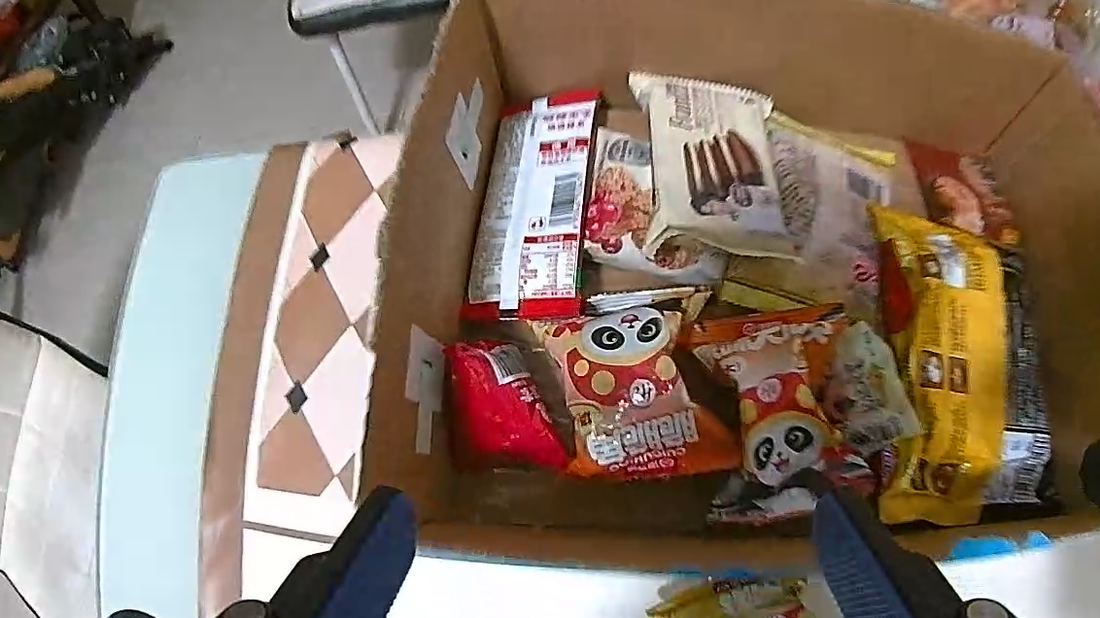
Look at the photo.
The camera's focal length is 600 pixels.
Prompt: Give me the direct distance from the panda bag near [636, 397] to the red bag near [500, 407].
[1] 2.7 centimeters
[2] 5.8 centimeters
Response: 2

Prompt: Any idea how wide the red bag near [500, 407] is?
[1] 2.0 centimeters
[2] 4.1 centimeters
Response: 2

Prompt: Say which is nearer to the lens: the table near [151, 349] or the yellow bag near [947, 359].
[1] the yellow bag
[2] the table
Response: 1

Prompt: How far does the camera sit from the red-white pack near [534, 213]?
[1] 14.7 centimeters
[2] 7.4 centimeters
[3] 29.1 centimeters
[4] 3.7 centimeters
Response: 3

Prompt: Looking at this photo, what's the depth of the box near [1083, 213]?
[1] 66.5 centimeters
[2] 14.5 centimeters
[3] 40.0 centimeters
[4] 24.1 centimeters
Response: 4

Prompt: Distance from the table near [151, 349] to the wafer pack near [714, 164]?
[1] 36.0 centimeters
[2] 19.1 centimeters
Response: 1

